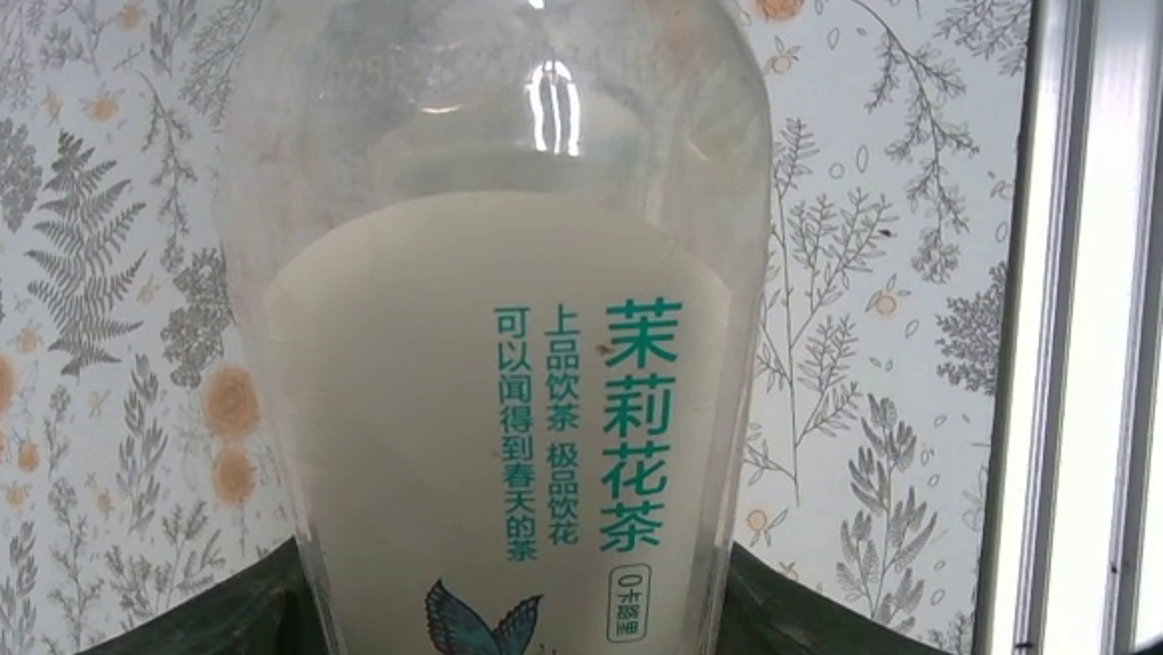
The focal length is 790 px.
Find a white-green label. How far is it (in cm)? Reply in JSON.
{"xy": [503, 361], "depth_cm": 7.2}
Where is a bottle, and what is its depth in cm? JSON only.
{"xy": [497, 179], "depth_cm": 6.5}
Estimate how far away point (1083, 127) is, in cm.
31.0
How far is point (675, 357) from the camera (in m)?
0.073
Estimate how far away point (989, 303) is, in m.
0.319
